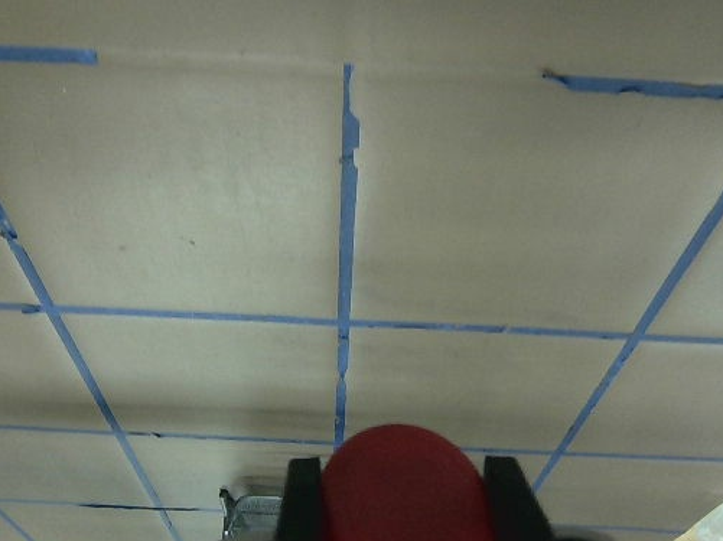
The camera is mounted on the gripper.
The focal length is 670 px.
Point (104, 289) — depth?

52 cm

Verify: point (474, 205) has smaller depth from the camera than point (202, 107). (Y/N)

N

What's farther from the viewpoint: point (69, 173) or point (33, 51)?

point (69, 173)

